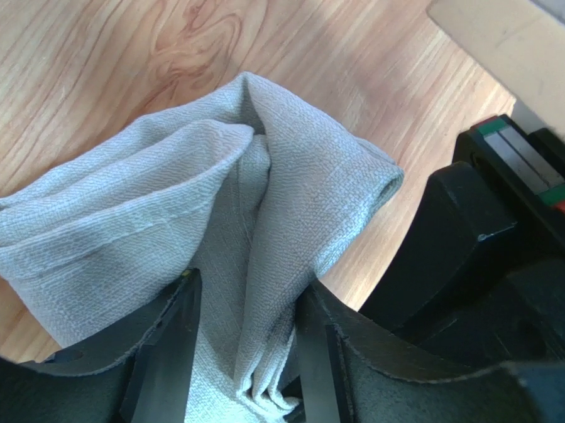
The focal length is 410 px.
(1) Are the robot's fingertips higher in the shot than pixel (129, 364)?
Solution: Yes.
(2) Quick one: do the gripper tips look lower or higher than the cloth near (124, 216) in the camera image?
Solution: The gripper tips are lower in the camera image.
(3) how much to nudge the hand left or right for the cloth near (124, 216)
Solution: Around 3.5 centimeters left.
